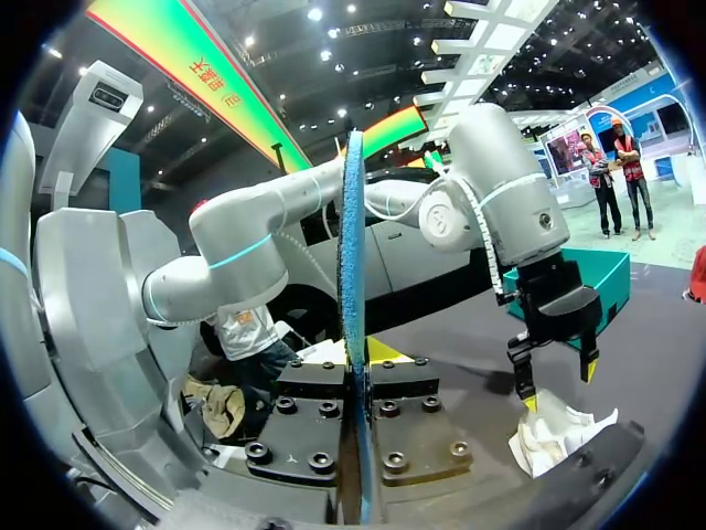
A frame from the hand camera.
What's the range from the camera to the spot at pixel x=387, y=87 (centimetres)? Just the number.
553.9
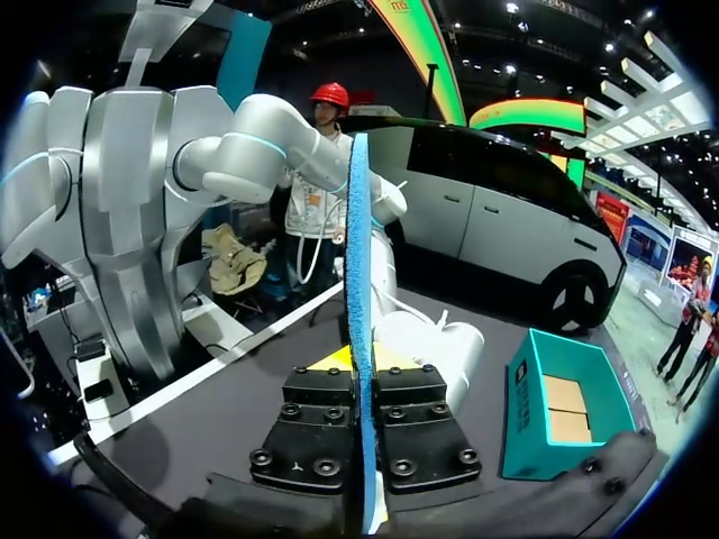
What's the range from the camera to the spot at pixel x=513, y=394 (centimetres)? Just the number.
41.3
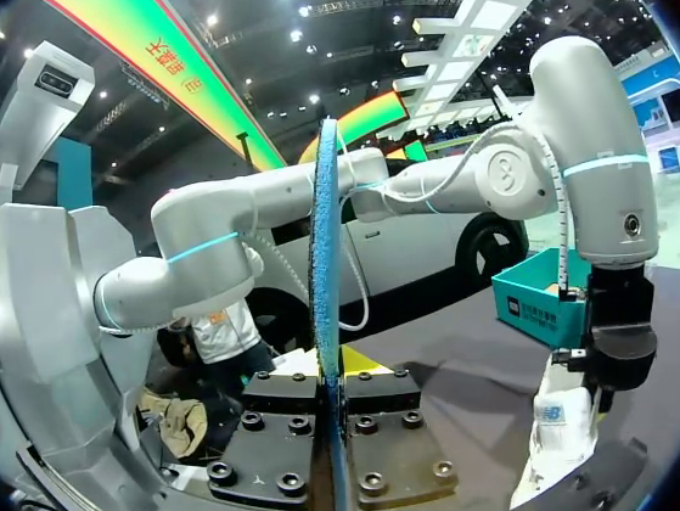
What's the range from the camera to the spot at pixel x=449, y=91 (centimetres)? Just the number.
593.0
